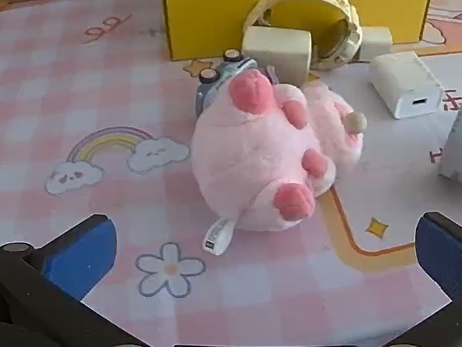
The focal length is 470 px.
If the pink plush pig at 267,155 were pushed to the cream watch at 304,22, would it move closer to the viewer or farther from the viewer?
Farther

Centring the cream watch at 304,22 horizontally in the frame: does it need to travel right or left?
Left

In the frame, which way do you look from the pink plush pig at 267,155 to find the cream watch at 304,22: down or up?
Up

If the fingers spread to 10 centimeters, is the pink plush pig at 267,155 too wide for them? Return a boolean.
False

